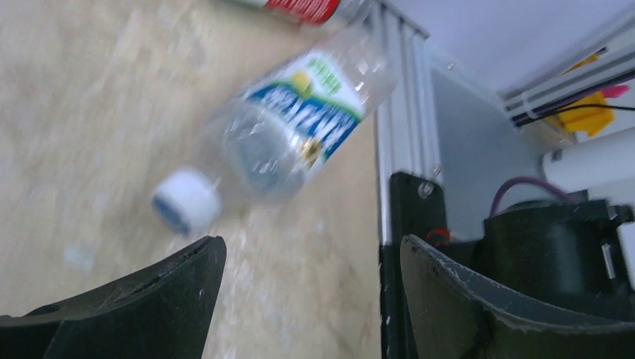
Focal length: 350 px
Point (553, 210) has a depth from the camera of 0.20 m.
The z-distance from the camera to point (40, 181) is 0.17 m.
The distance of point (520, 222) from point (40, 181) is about 0.26 m.
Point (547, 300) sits 0.19 m from the camera.
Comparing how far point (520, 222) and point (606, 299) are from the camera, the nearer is point (606, 299).
